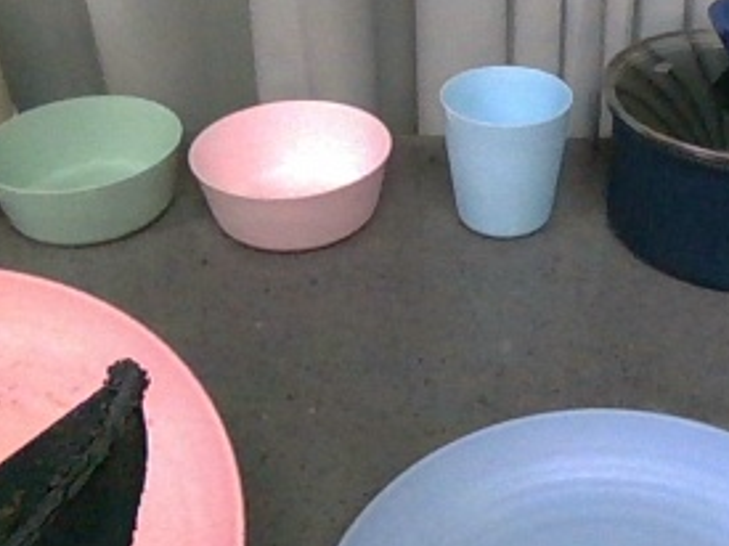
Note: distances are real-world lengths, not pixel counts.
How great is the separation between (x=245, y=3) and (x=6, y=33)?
17.0 cm

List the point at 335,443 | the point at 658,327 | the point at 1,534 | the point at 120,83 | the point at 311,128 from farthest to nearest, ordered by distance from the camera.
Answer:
the point at 120,83 > the point at 311,128 > the point at 658,327 > the point at 335,443 > the point at 1,534

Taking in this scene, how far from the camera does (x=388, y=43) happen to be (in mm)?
715

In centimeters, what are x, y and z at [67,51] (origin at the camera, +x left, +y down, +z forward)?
(20.6, -15.6, 75.5)

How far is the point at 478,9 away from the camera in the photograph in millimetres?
656

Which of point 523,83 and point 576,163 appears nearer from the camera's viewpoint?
point 523,83

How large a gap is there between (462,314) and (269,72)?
24.3cm

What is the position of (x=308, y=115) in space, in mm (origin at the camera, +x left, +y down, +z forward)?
(34, -100, 669)

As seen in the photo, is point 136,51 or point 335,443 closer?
point 335,443

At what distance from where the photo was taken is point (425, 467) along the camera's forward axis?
0.43m

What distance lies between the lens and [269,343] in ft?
1.79

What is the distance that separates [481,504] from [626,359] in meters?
0.13

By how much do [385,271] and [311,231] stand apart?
0.05 meters

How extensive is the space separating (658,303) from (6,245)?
37.0cm

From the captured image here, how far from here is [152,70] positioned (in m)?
0.73

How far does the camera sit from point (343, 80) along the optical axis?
0.70 metres

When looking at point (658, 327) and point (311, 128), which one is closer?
point (658, 327)

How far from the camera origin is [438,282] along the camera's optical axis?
0.58 m

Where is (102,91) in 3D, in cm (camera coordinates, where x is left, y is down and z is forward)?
(18.7, -13.1, 77.4)

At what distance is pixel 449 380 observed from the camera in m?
0.52

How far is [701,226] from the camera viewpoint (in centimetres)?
54.2

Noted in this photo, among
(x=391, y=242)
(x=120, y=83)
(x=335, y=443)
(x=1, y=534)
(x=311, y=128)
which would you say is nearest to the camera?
(x=1, y=534)

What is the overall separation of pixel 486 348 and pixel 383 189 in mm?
164
